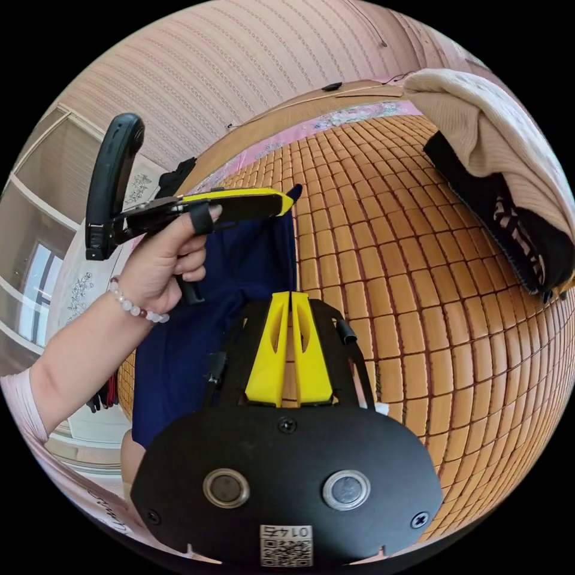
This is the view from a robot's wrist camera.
In this image, the depth of the point at (369, 176) is roughly 191 mm.
In camera coordinates, the point at (366, 312) has a depth of 148 mm.
The range from the camera to the point at (415, 409) is 99 mm.
The camera depth at the point at (393, 220) is 158 mm.
Measured in 3D, the distance from the point at (393, 220) to the point at (366, 312) is 111 mm.
Comparing the point at (368, 317) with the point at (332, 162), the object at greater depth is the point at (332, 162).
From the viewpoint of this photo, the point at (421, 301) is 125 mm away.
